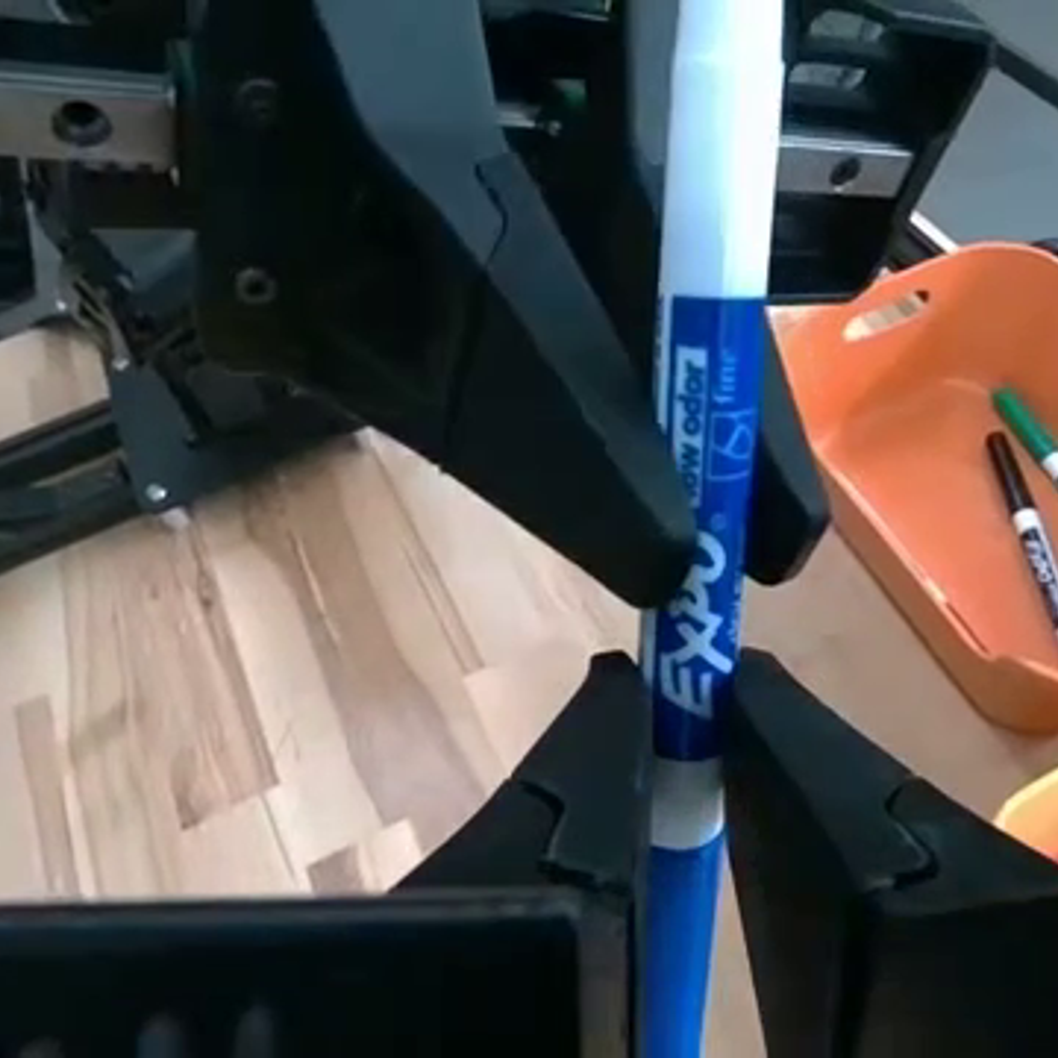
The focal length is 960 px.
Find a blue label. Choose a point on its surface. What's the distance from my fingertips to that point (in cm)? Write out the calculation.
Where the fingertips would meet: at (688, 691), depth ≈ 10.9 cm
Blue label: at (715, 324), depth ≈ 8.5 cm
Ahead = object depth − fingertip depth = 8.5 − 10.9 = -2.4 cm
Right of the fingertips ≈ 0.0 cm
Down from the fingertips ≈ -3.7 cm
Straight-line distance = √(ahead² + right² + down²) = √((-2.4)² + 0.0² + (-3.7)²) = 4.4 cm
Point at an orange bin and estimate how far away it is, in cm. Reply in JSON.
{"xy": [983, 321], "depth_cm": 46.1}
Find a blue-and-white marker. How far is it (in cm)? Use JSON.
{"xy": [677, 656], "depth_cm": 9.4}
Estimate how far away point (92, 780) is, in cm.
41.4
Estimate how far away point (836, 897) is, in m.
0.063
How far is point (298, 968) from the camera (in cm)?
3.6
